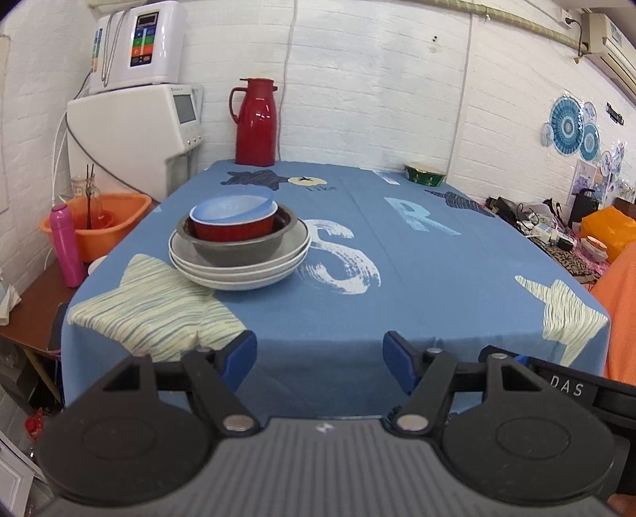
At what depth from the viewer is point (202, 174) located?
30.14 inches

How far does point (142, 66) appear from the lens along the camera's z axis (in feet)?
1.95

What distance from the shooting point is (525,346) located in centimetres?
32.1

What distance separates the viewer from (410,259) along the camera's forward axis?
0.45 meters

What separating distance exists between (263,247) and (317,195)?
0.41 m

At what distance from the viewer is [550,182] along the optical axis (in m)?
1.16

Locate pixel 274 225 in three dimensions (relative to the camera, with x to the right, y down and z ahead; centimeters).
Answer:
(-6.5, -4.6, 35.2)

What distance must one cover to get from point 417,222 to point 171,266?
1.548ft

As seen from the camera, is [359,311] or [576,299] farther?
[576,299]

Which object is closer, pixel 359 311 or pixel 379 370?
pixel 379 370

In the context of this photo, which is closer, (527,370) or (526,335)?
(527,370)

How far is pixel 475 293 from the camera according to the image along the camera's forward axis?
1.262ft

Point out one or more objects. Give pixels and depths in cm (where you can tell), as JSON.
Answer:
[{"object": "orange plastic basin", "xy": [105, 223]}, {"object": "small green patterned bowl", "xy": [424, 175], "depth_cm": 94.0}, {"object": "pale blue plastic bowl", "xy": [235, 207], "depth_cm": 33.6}, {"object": "red bowl", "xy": [235, 231], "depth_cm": 30.3}, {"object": "pink cylindrical bottle", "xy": [66, 245]}, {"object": "grey metal bowl", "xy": [243, 249], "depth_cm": 29.2}]

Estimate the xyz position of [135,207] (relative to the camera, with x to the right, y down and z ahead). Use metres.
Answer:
(-0.598, -0.176, 0.767)

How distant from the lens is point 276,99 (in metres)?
0.91

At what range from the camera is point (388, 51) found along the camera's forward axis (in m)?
0.85

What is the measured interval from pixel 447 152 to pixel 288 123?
0.62 meters

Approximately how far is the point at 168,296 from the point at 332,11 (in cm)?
104.4
